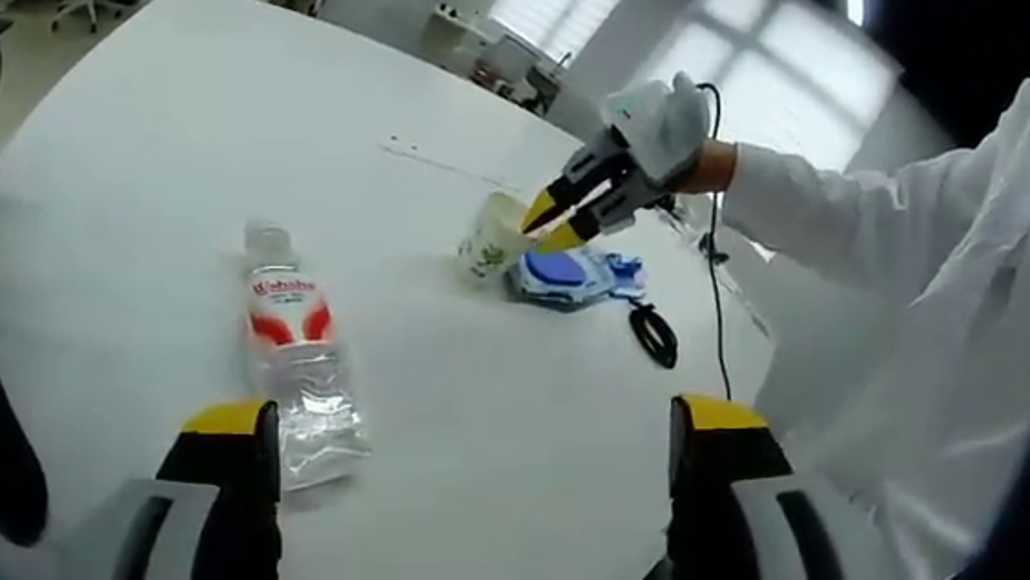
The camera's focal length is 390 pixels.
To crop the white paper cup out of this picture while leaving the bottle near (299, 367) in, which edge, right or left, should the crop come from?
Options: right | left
right
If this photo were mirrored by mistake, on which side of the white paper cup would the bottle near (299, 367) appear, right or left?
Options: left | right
right
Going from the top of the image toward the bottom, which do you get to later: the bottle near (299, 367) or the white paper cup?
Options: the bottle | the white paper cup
the bottle
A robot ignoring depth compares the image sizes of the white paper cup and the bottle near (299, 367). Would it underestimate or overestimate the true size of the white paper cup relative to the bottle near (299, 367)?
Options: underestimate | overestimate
underestimate
